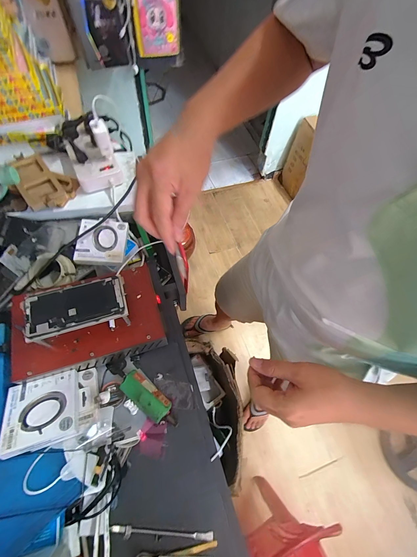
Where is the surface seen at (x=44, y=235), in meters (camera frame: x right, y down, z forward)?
(-0.371, -0.096, 0.573)

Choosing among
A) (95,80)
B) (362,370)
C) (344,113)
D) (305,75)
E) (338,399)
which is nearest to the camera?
(344,113)

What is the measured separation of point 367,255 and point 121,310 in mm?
362

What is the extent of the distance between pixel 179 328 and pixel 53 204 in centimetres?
39.7

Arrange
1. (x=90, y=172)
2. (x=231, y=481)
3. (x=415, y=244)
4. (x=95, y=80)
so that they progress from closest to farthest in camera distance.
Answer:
1. (x=415, y=244)
2. (x=90, y=172)
3. (x=231, y=481)
4. (x=95, y=80)

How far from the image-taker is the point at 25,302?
0.419 meters

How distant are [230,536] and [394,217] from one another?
51.5 centimetres

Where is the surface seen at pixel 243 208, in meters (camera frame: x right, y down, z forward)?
(0.241, -0.488, 1.760)

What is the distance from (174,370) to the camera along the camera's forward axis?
513 millimetres

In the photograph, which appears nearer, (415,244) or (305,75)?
(415,244)

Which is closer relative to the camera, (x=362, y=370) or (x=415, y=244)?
(x=415, y=244)

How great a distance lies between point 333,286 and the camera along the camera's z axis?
0.305 metres

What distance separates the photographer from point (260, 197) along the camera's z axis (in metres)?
1.778

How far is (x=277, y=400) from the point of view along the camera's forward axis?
1.028 feet

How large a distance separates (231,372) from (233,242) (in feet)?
2.901

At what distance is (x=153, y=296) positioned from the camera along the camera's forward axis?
51.6 centimetres

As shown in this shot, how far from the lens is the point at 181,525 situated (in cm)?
40.9

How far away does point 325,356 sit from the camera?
449 mm

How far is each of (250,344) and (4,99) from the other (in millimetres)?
1255

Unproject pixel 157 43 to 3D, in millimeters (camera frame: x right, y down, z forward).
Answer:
(-190, -870, 940)

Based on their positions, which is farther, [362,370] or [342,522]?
[342,522]

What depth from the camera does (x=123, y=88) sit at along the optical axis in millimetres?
1095

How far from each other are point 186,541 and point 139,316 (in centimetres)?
36.3
